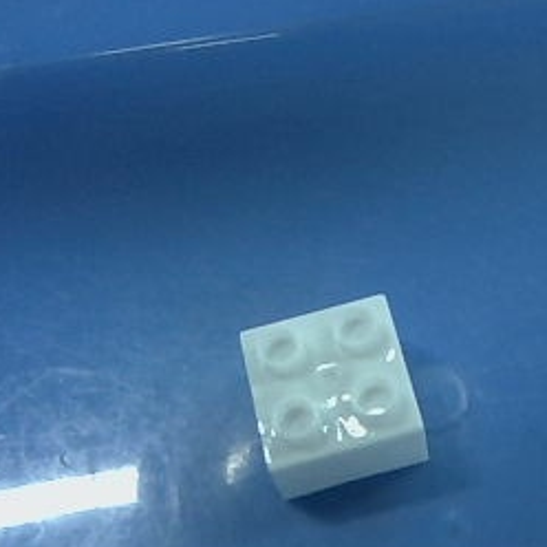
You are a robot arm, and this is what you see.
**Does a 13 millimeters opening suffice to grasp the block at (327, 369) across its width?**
No

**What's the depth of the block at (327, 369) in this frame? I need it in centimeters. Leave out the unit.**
20.9

